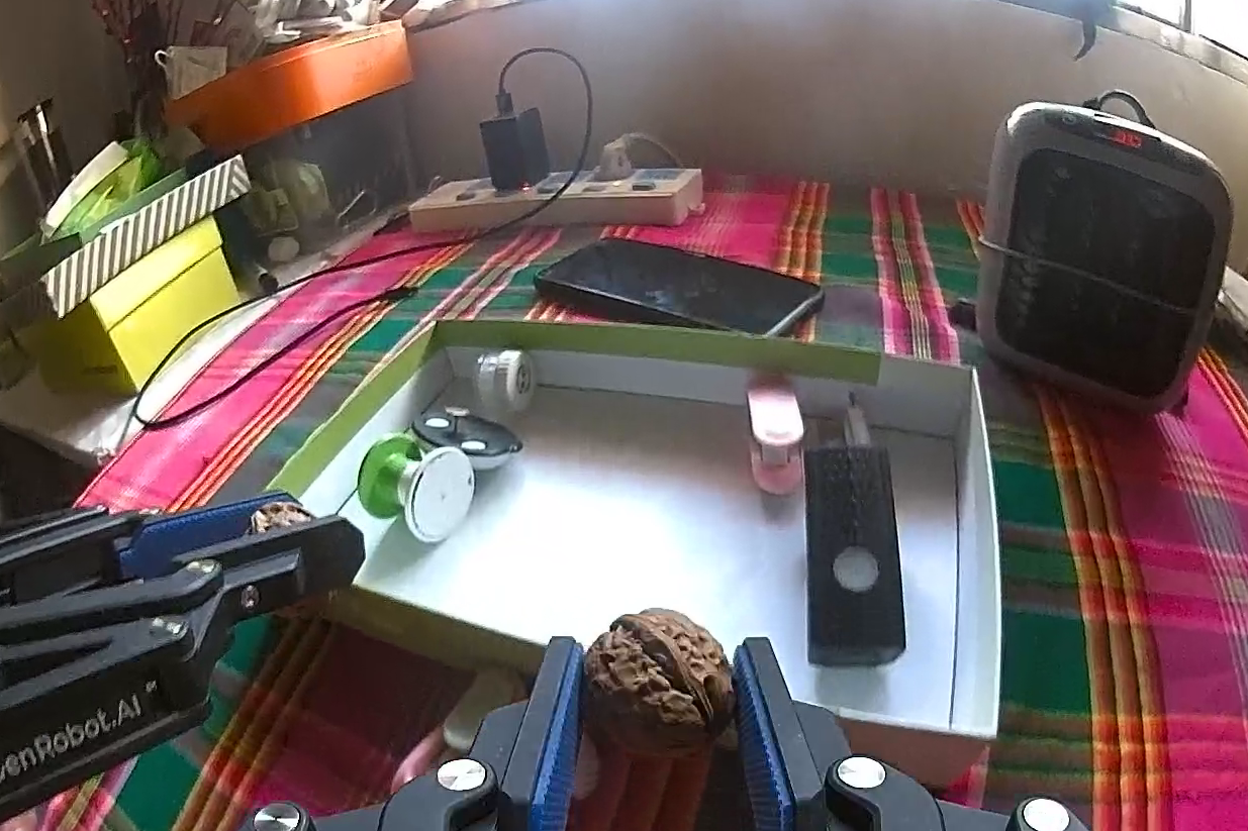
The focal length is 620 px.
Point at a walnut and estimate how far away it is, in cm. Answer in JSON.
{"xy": [659, 695], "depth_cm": 10.8}
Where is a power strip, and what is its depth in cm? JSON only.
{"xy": [654, 193], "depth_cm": 42.2}
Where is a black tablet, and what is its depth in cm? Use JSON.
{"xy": [614, 280], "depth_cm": 34.3}
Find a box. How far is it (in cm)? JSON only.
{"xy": [632, 503], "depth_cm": 22.8}
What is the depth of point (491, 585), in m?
0.208
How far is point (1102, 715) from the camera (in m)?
0.147
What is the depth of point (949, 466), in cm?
22.3
